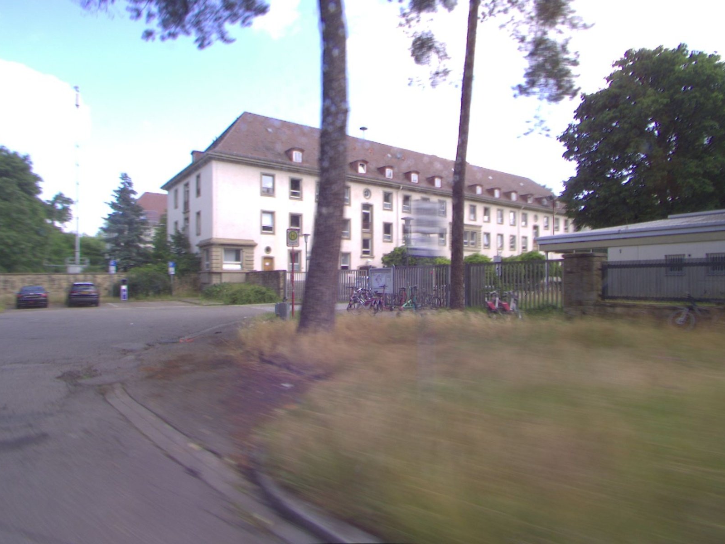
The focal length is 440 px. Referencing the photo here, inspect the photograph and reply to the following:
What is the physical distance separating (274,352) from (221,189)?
113 ft

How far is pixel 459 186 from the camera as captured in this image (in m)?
17.6

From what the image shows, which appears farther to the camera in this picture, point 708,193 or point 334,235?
point 708,193

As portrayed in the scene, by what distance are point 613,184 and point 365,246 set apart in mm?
27098

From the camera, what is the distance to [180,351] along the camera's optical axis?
34.2 feet

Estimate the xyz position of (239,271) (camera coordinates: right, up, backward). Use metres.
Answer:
(-11.22, 0.06, -40.43)

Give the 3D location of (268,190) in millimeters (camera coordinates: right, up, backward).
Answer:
(-9476, 7870, -44883)

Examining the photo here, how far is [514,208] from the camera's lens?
65.5m

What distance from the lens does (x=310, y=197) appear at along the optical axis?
45286 millimetres

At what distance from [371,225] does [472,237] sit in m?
18.5

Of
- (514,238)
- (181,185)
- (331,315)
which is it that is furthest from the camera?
(514,238)

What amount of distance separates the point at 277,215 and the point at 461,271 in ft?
93.2

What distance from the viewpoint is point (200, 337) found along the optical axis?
512 inches

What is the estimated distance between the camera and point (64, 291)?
3550cm

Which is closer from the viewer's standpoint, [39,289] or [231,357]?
[231,357]

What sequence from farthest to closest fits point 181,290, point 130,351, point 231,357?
point 181,290
point 130,351
point 231,357

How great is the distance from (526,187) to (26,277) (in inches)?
2755

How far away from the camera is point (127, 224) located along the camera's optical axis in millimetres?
41228

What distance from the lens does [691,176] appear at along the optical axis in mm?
28439

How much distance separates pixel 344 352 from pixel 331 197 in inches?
150

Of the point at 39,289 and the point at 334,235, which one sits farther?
the point at 39,289

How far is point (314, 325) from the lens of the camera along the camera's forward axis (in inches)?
346

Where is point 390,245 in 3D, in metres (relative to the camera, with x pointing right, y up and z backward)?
(3.25, 2.94, -51.46)
